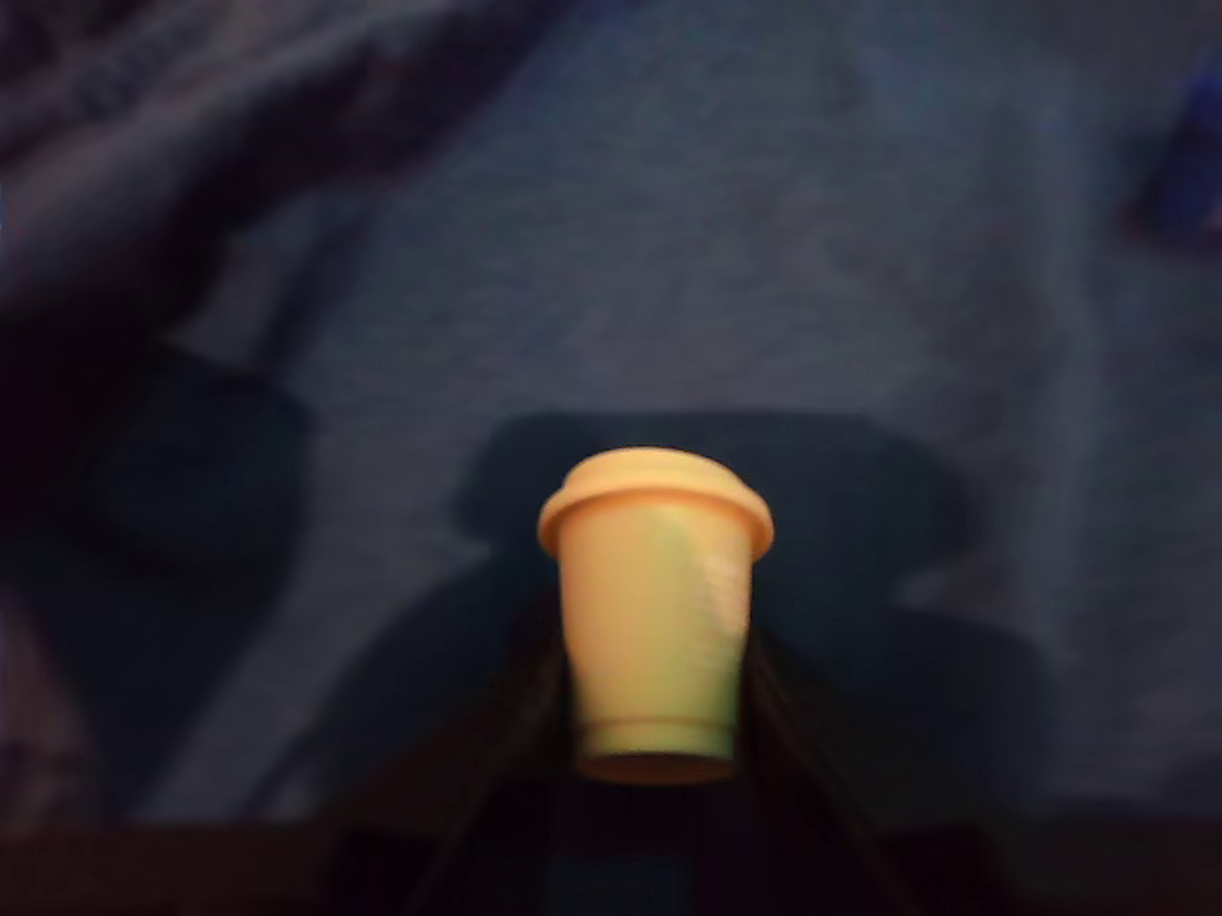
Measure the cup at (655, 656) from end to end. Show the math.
True size: about 4.6 cm
Edges: (655, 449), (655, 783)
Apparent size = 783 - 449 = 334 px
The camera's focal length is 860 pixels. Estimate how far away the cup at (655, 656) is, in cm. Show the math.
Depth = focal length * true size / apparent size = 860 * 4.6 / 334 = 11.8 cm
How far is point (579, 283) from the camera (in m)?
0.205
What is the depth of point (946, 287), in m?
0.207
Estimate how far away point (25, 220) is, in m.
0.141
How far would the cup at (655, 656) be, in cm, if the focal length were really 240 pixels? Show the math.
Depth = focal length * true size / apparent size = 240 * 4.6 / 334 = 3.3 cm
